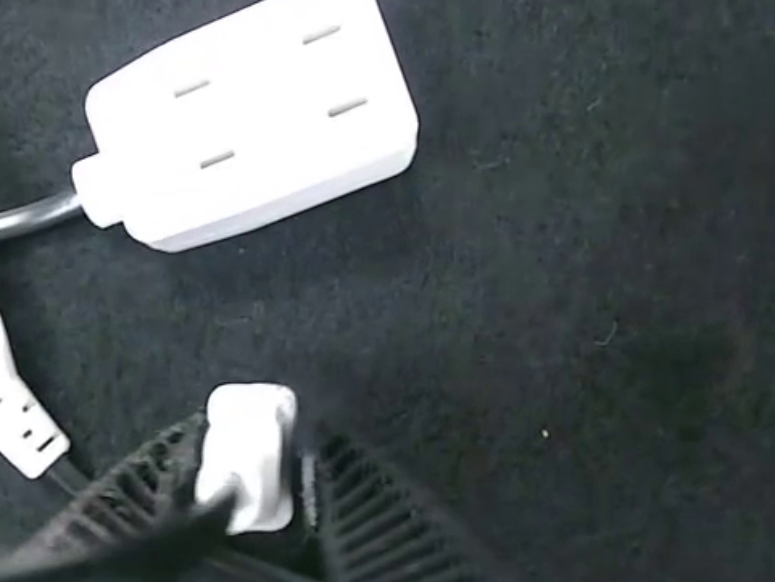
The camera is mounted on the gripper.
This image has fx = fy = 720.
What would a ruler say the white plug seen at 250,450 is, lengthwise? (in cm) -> around 2.5 cm
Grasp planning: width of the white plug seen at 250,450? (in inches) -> around 0.6 in
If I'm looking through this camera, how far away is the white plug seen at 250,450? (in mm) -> around 123 mm
